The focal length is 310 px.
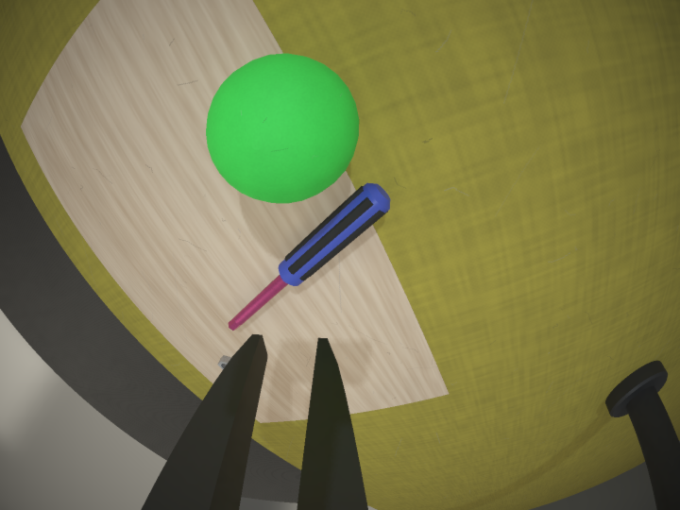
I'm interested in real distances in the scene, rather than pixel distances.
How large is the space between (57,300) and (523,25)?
2.772 meters

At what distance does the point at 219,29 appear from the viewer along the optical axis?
108mm

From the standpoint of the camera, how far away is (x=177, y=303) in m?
0.206

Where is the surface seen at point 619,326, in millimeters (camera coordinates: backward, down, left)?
(-181, 60, -236)

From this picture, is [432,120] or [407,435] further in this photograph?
[407,435]

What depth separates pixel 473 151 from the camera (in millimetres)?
131

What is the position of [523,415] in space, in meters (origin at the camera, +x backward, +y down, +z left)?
(-0.256, 0.169, -0.194)

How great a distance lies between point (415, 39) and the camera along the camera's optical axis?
10.7 centimetres

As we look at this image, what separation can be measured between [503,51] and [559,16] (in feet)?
0.128

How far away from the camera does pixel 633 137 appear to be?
0.108 meters

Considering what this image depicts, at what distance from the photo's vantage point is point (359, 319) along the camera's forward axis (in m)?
0.194

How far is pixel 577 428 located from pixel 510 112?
0.419 meters

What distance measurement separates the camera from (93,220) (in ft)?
0.569

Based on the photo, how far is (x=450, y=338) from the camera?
198 mm

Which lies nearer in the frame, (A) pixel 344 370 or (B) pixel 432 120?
(B) pixel 432 120

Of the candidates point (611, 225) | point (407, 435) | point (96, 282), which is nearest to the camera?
point (611, 225)

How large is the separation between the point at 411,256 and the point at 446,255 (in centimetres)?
2.0
